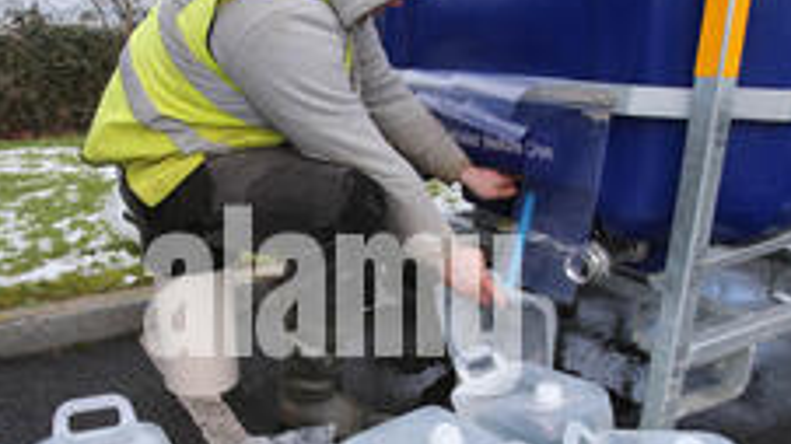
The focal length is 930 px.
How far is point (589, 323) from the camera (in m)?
2.176
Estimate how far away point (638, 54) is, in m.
1.501
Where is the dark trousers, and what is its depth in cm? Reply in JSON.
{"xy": [271, 208], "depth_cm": 161.6}
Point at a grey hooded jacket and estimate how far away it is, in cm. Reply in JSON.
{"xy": [313, 36], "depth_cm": 149.0}
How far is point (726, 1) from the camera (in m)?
1.383
